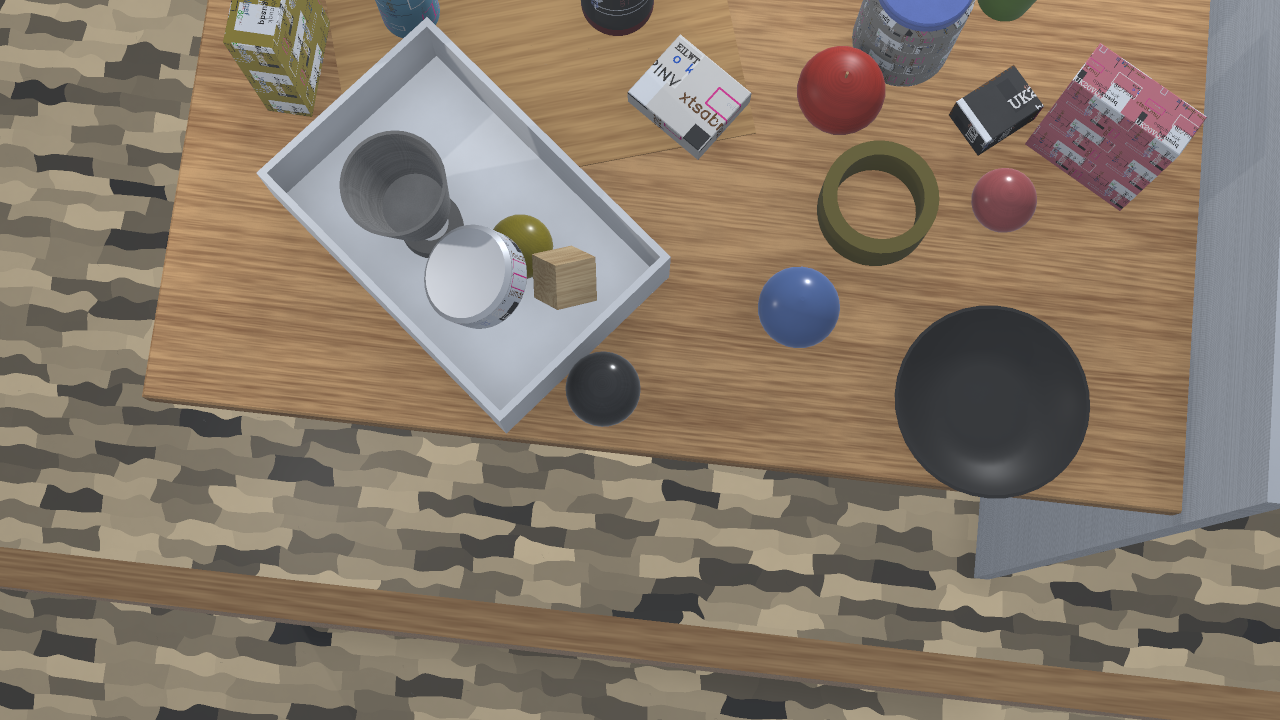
The distance from the camera to the ball at (1004,200) is 1.47 m.
Checking pixel (58,537) against pixel (459,242), the farther from the camera turns out to be pixel (58,537).
The depth of the box at (279,50) is 1.39 m.
